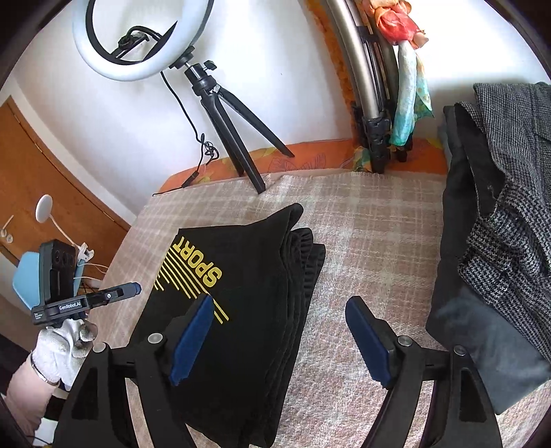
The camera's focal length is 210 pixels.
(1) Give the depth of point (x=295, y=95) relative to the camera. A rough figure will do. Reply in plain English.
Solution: The depth is 0.26 m.
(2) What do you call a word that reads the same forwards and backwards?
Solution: A palindrome
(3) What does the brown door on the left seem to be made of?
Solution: The brown door seems to be made of wood.
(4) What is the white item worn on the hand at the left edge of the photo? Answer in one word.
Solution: Glove
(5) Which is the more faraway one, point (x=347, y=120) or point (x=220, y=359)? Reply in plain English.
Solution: point (x=347, y=120)
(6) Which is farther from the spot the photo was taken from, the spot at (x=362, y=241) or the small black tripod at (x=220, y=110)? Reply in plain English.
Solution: The small black tripod, I'd say.
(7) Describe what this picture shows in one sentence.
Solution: A dark garment with yellow lettering lies on a beige woven surface, with a ring light behind it, dark and patterned fabric on the right, and a gloved hand holding a black device on the left.
